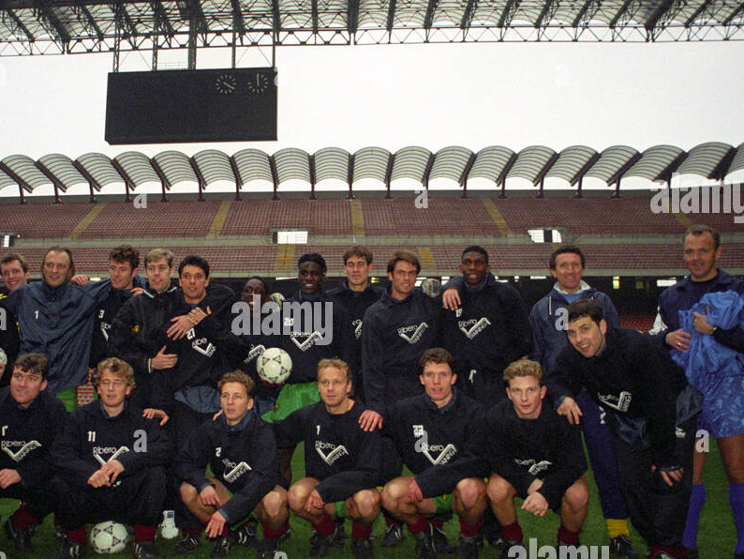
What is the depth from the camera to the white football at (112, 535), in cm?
484.4
